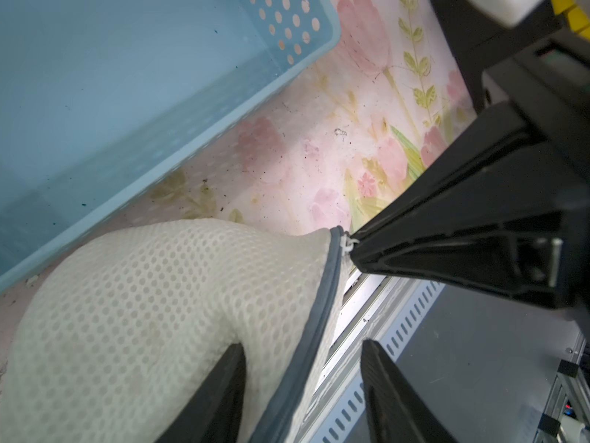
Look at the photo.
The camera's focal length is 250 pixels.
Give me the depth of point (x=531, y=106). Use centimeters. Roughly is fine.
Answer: 8
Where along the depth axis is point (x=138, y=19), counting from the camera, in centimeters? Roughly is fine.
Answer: 21
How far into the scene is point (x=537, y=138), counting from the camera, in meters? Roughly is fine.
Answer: 0.07
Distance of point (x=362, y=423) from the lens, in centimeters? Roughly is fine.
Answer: 30
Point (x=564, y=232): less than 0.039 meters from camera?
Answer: No
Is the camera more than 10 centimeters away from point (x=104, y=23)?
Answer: Yes
